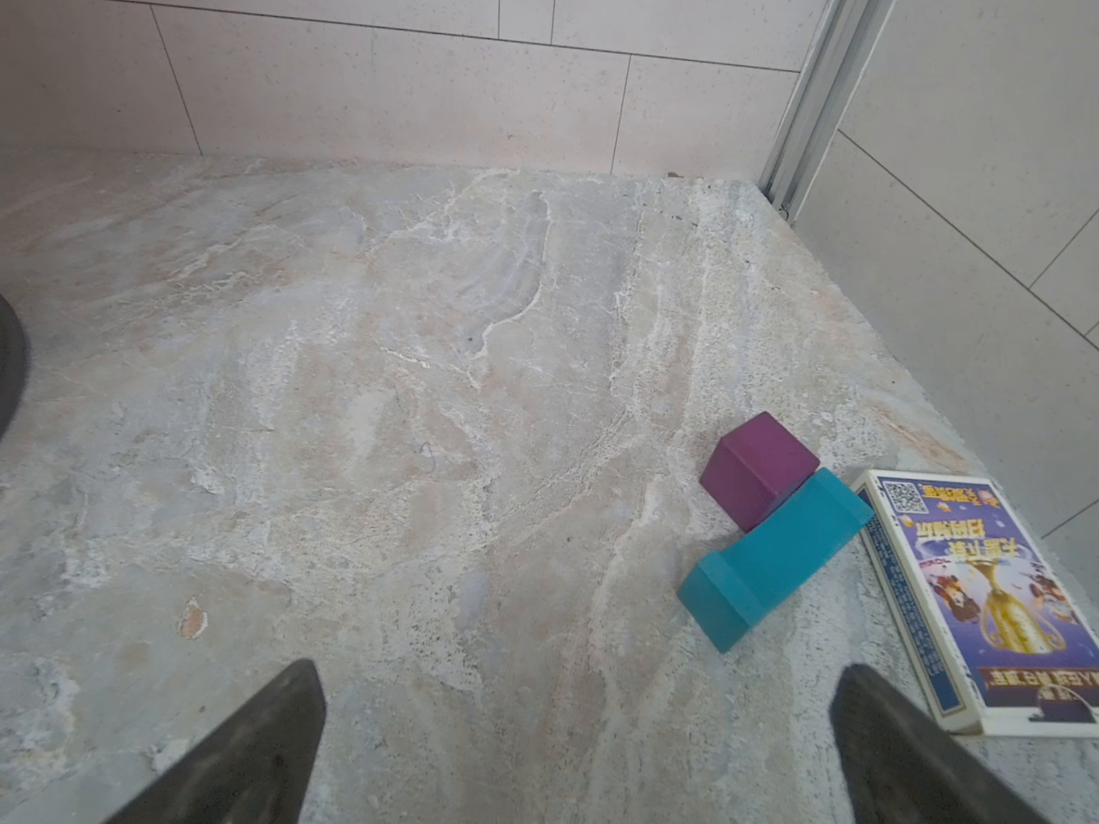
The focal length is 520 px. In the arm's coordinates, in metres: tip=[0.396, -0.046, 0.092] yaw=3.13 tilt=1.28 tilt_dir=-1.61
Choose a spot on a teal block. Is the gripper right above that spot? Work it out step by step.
Teal block: at (742, 582)
Spot straight below the gripper: (552, 792)
Offset right in the image ≈ 0.062 m
Offset up in the image ≈ 0.055 m
Image right, in the arm's axes = (cos(yaw), sin(yaw)) = (cos(3.13), sin(3.13)) = (-1.000, 0.012)
Image up, in the arm's axes = (-sin(yaw), cos(yaw)) = (-0.012, -1.000)
Move = offset right × image right + offset up × image up = 0.062 × (-1.000, 0.012) + 0.055 × (-0.012, -1.000) = (-0.063, -0.054) m
Goal = tip + move = (0.396, -0.046) + (-0.063, -0.054) = (0.333, -0.100) m
Length of the move = √((-0.063)² + (-0.054)²) = 0.083 m
Lined up (within 0.02 m)? 0.083 ≥ 0.02, so no
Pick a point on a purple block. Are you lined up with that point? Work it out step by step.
Purple block: at (763, 463)
Spot straight below the gripper: (552, 792)
Offset right in the image ≈ 0.077 m
Offset up in the image ≈ 0.098 m
Image right, in the arm's axes = (cos(yaw), sin(yaw)) = (cos(3.13), sin(3.13)) = (-1.000, 0.012)
Image up, in the arm's axes = (-sin(yaw), cos(yaw)) = (-0.012, -1.000)
Move = offset right × image right + offset up × image up = 0.077 × (-1.000, 0.012) + 0.098 × (-0.012, -1.000) = (-0.078, -0.097) m
Goal = tip + move = (0.396, -0.046) + (-0.078, -0.097) = (0.318, -0.143) m
Length of the move = √((-0.078)² + (-0.097)²) = 0.124 m
Lined up (within 0.02 m)? 0.124 ≥ 0.02, so no
